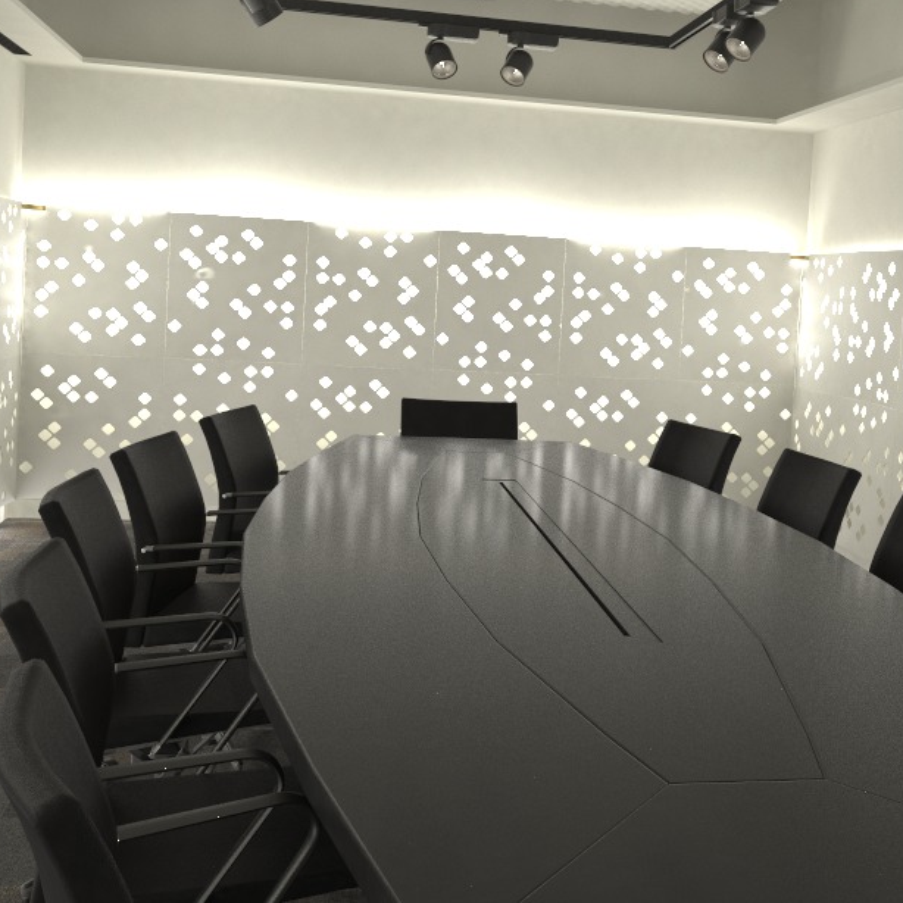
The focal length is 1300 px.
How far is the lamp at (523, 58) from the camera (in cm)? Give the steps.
Endpoints: (507, 40), (559, 40)
Real span ~ 18.3 cm
Span in pixels = 559 - 507 = 52 px
Distance from the camera = focal length * real span / span in pixels = 1300 * 18.3 / 52 = 457.5 cm
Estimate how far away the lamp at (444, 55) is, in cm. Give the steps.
Endpoints: (446, 24), (446, 79)
Real span ~ 19.1 cm
Span in pixels = 79 - 24 = 55 px
Distance from the camera = focal length * real span / span in pixels = 1300 * 19.1 / 55 = 451.5 cm
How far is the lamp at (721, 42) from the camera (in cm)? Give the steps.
Endpoints: (752, 17), (713, 71)
Real span ~ 20.5 cm
Span in pixels = sqrt((752 - 713)**2 + (71 - 17)**2) = 67 px
Distance from the camera = focal length * real span / span in pixels = 1300 * 20.5 / 67 = 397.8 cm
